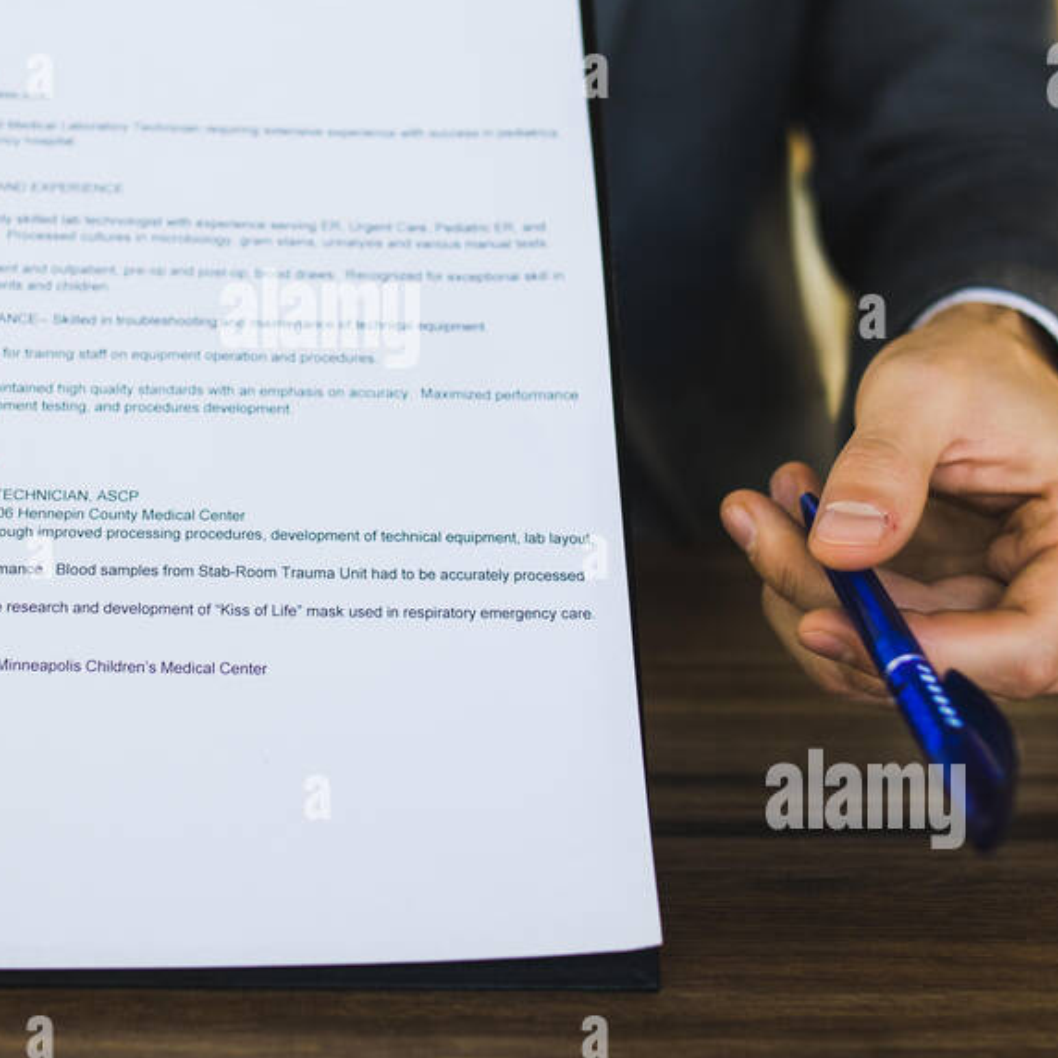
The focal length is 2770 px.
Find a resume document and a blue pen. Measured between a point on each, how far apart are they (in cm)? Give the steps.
Resume document: pixel (172, 446), depth ≈ 70.5 cm
Blue pen: pixel (934, 703), depth ≈ 67.9 cm
Difference across the image ≈ 19.9 cm
Depth difference = 70.5 - 67.9 = 2.6 cm
Straight-line distance = sqrt(difference across the image^2 + depth difference^2) = sqrt(19.9^2 + 2.6^2) = 20.1 cm
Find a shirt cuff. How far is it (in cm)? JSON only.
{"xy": [1033, 319], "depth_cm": 89.6}
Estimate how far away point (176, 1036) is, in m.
0.666
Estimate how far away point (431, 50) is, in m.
0.757
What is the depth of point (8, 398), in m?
0.707
